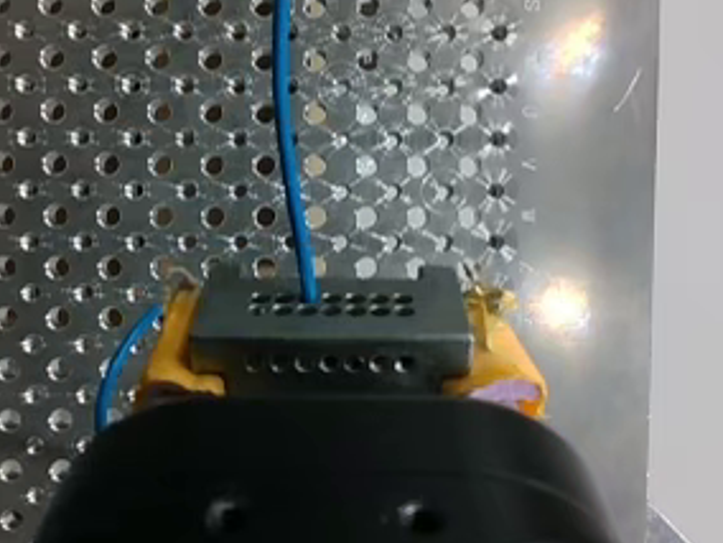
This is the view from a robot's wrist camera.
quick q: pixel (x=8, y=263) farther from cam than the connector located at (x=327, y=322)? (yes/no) yes
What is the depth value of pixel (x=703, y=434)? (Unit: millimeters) Roughly 335 mm.
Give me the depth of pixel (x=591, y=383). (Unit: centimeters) Approximately 31 cm.
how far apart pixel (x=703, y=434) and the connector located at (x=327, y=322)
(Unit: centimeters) It's about 27 cm.
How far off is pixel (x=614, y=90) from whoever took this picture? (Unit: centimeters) Somewhere near 30 cm.
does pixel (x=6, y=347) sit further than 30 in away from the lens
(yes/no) no
